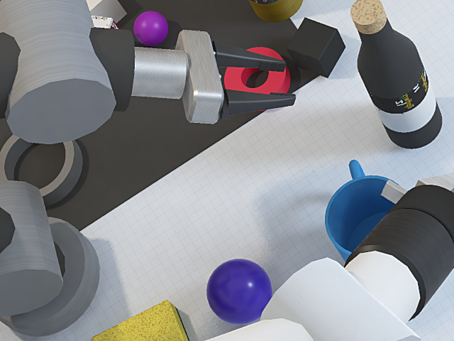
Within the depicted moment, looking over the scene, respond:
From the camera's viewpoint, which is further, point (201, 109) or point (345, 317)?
point (201, 109)

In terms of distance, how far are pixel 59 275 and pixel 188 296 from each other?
0.144 meters

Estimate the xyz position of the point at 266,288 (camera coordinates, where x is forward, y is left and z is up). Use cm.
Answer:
(131.8, -3.9, -11.7)

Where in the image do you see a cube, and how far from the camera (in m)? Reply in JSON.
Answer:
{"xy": [316, 47], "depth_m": 1.416}

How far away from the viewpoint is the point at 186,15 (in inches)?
60.58

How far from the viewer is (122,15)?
1.563 meters

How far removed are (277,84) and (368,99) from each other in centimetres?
10.0

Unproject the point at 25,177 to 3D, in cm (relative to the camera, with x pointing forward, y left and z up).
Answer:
(151.5, 23.0, -0.8)

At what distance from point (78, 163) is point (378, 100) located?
0.374m

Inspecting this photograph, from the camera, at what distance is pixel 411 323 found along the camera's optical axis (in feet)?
4.271

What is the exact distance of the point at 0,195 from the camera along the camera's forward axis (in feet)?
4.399

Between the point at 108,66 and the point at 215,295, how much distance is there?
0.279m

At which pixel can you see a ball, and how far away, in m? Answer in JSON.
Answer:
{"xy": [238, 291], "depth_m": 1.304}

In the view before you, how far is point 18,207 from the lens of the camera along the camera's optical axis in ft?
4.395

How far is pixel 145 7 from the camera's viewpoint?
1.562 m

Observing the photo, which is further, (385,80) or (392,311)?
(385,80)

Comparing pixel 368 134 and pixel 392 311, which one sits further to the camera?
pixel 368 134

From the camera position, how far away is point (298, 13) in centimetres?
149.4

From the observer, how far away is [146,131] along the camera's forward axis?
1.490 metres
